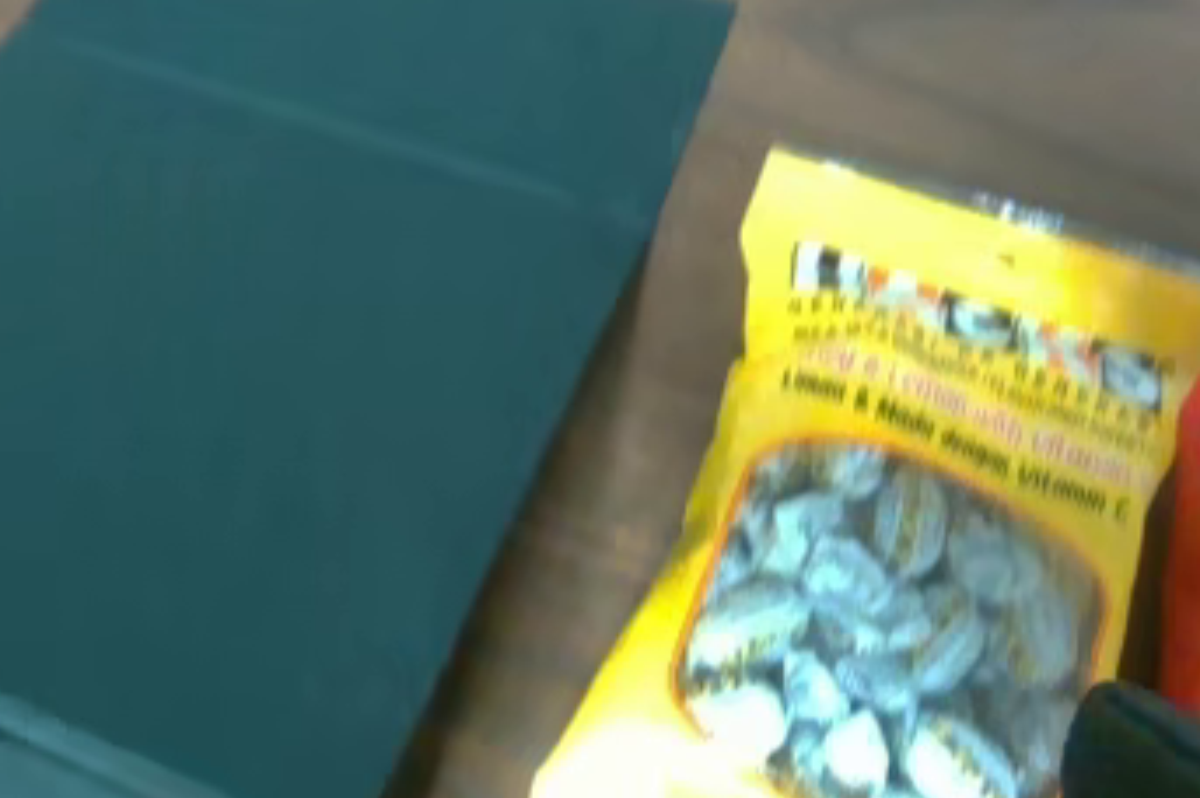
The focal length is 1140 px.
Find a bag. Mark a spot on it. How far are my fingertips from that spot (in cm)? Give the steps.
Where the fingertips would meet: at (490, 779), depth ≈ 9.5 cm
Bag: at (872, 635), depth ≈ 23.7 cm
Ahead = object depth − fingertip depth = 23.7 − 9.5 = 14.2 cm
Right of the fingertips ≈ 8.0 cm
Down from the fingertips ≈ 2.2 cm
Distance = √(ahead² + right² + down²) = √(14.2² + 8.0² + 2.2²) = 16.4 cm
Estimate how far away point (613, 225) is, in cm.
30.2
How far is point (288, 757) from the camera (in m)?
0.19
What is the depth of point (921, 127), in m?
0.31
